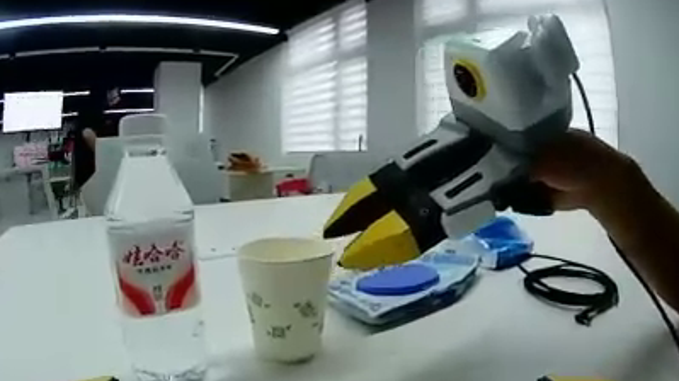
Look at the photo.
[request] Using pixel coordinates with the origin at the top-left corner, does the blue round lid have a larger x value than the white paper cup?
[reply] yes
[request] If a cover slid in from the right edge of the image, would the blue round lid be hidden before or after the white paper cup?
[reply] before
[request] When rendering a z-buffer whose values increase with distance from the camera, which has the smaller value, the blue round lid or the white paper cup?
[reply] the white paper cup
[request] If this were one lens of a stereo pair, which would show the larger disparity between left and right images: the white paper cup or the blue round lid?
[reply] the white paper cup
